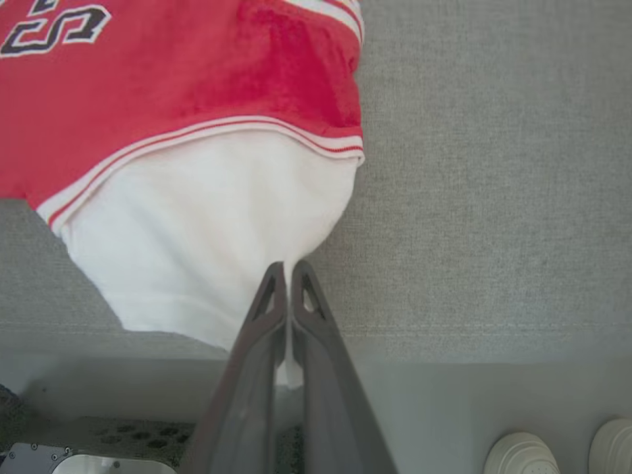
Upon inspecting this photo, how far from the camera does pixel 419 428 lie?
488 mm

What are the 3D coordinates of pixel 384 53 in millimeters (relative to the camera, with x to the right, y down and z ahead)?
(38, -100, 185)

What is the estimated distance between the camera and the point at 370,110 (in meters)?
0.183

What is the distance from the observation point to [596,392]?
507 millimetres

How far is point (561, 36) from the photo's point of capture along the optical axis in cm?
19.4

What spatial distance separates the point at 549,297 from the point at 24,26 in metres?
0.335

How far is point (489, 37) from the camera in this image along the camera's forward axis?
19.0cm

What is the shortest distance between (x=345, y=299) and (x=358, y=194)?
0.059 meters

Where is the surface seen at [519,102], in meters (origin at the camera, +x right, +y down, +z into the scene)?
(0.113, -0.075, 0.188)

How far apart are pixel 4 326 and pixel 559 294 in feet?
1.076

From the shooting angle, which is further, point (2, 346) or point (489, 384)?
point (489, 384)

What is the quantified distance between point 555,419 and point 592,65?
0.548m

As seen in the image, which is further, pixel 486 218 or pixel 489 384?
pixel 489 384

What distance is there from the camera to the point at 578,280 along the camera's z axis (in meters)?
0.181

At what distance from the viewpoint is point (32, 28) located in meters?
0.178

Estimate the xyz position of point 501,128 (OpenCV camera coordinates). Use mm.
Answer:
(102, -60, 186)

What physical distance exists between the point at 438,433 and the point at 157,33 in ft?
1.944

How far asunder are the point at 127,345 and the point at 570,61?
309 millimetres

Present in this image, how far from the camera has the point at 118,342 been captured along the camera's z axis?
0.184 meters

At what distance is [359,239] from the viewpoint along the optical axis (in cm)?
18.0
